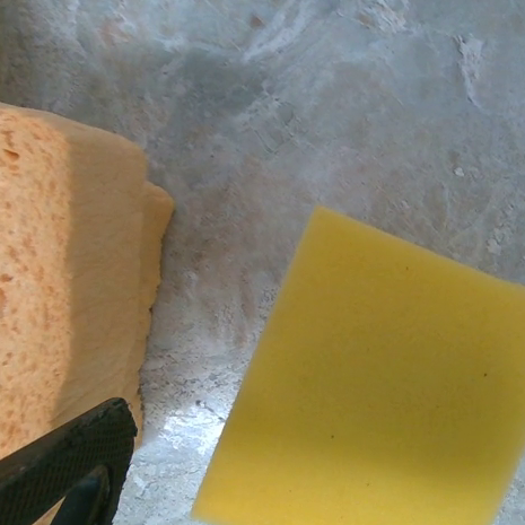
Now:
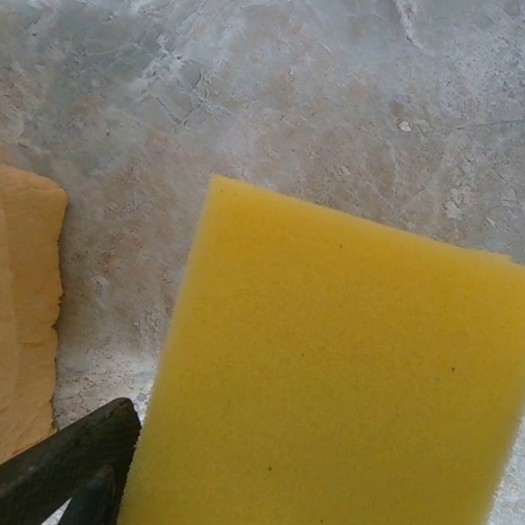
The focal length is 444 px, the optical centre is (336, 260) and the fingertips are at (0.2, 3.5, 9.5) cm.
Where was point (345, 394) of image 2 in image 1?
[400, 382]
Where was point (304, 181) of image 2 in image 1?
[369, 210]
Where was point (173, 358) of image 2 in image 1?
[267, 341]
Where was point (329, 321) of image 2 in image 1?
[393, 324]
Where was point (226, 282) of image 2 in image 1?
[318, 287]
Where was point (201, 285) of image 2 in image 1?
[299, 287]
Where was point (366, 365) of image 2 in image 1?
[416, 363]
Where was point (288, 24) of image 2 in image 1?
[369, 79]
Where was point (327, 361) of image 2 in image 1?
[387, 357]
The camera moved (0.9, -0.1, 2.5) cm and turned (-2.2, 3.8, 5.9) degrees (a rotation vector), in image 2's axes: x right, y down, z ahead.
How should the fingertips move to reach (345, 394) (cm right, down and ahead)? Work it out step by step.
In image 1: (400, 382)
Lens distortion: small
Corrected for the turn = (400, 382) rotated by (2.2, -3.8, -5.9) degrees = (381, 357)
Disparity in y = 357 − 394 = -37 px
Pixels from centre = 357 − 260 = 97 px
Depth = (focal length × move down − pixels from centre × move ahead) / disparity = (444 × (-0.1) − 97 × 2.5) / (-37) = (-44.4 − 242.5) / (-37) = -286.9 / (-37) = 7.8 cm
Right of the camera = (x − centre x) × depth / focal length = (345 − 336) × 7.8 / 444 = 0.2 cm
Down from the camera = (y − centre y) × depth / focal length = (394 − 260) × 7.8 / 444 = 2.4 cm
Offset = (right, down, depth) − fingertips = (0.2, 2.4, 7.8) − (0.2, 3.5, 9.5) = (0.0, -1.1, -1.7) cm
Between the fingers? maybe
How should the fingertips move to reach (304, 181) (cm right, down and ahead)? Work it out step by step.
In image 1: (369, 210)
Lens distortion: small
Corrected for the turn = (369, 210) rotated by (2.2, -3.8, -5.9) degrees = (333, 191)
Disparity in x = 333 − 304 = 29 px
Pixels from centre = 333 − 336 = -3 px
Depth = (focal length × move right − pixels from centre × move ahead) / disparity = (444 × 0.9 − (-3) × 2.5) / 29 = (399.6 − (-7.5)) / 29 = 407.1 / 29 = 14.0 cm
Right of the camera = (x − centre x) × depth / focal length = (304 − 336) × 14.0 / 444 = -1.0 cm
Down from the camera = (y − centre y) × depth / focal length = (181 − 260) × 14.0 / 444 = -2.5 cm
Offset = (right, down, depth) − fingertips = (-1.0, -2.5, 14.0) − (0.2, 3.5, 9.5) = (-1.2, -6.0, 4.5) cm
Between the fingers? no
